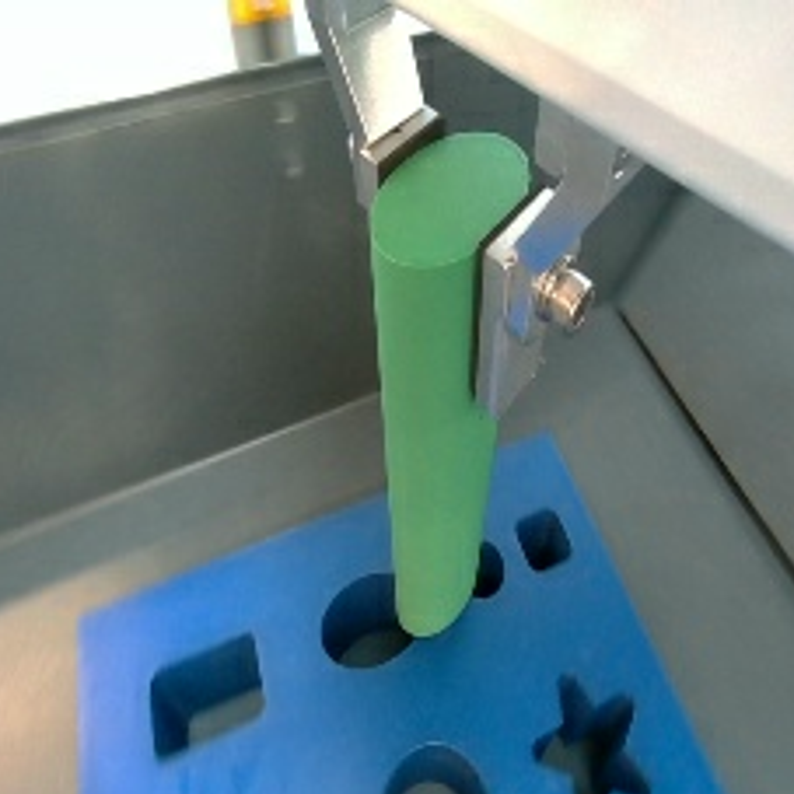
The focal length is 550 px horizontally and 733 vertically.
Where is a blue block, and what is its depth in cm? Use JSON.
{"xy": [302, 781], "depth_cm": 20.9}
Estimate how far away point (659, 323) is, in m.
0.379
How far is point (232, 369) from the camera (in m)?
0.317
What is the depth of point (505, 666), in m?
0.232
